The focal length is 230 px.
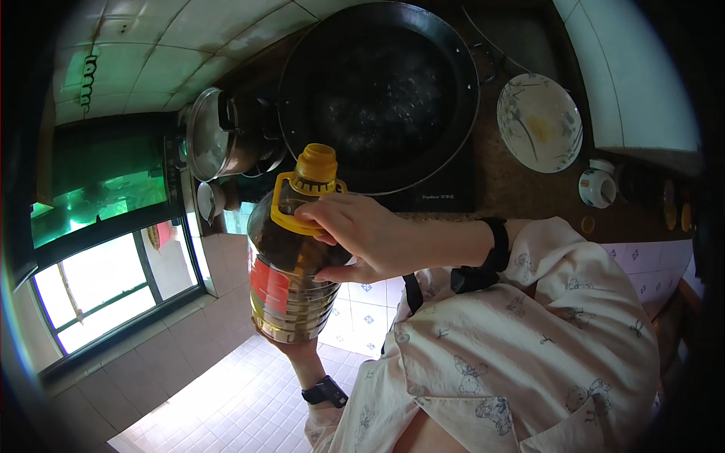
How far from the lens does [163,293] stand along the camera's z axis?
142.7 centimetres

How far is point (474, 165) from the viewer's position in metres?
0.437

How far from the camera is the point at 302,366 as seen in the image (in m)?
0.385

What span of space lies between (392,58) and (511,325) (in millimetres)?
439

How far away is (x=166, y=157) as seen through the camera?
0.714 metres

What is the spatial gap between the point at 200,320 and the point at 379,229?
0.985 meters

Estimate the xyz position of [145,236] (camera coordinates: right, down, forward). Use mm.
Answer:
(-1732, 94, 1305)

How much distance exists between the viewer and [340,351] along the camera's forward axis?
177.5 centimetres

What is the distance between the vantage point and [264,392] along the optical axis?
52.68 inches

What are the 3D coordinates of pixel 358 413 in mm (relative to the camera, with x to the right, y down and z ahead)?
(2, 238, 220)

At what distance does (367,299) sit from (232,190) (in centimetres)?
119.0

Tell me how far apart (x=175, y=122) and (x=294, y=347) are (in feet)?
3.206

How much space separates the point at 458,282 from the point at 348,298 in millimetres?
1467

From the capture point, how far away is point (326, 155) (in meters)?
0.254

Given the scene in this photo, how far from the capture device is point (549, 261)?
194mm

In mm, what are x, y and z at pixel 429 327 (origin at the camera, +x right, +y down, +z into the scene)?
(94, 133, 267)

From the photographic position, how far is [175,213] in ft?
2.567

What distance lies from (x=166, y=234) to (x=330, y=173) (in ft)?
5.946
